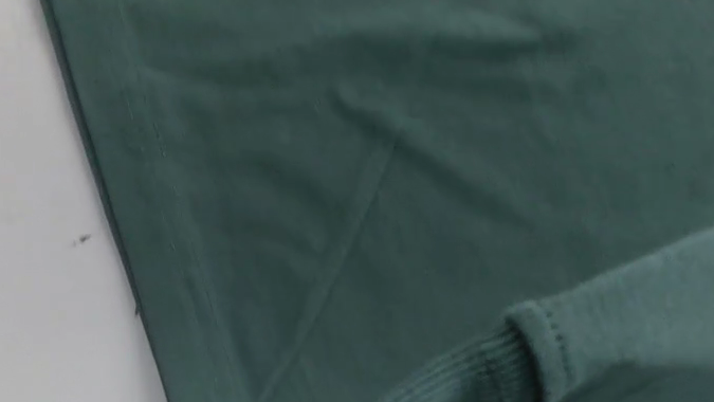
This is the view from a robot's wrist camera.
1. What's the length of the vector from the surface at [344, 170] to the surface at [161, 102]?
Roughly 6.5 centimetres in a straight line.
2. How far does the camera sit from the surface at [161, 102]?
Around 32.0 centimetres.
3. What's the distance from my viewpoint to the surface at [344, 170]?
I'd estimate 31.5 centimetres.
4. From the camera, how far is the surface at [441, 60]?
The depth is 32.3 centimetres.
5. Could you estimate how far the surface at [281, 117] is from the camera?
Approximately 31.9 centimetres.
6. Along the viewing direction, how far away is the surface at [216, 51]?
It's 32.4 centimetres away.
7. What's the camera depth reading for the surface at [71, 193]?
Somewhere near 31.4 centimetres.
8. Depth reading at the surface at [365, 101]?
The surface at [365, 101] sits about 31.9 centimetres away.
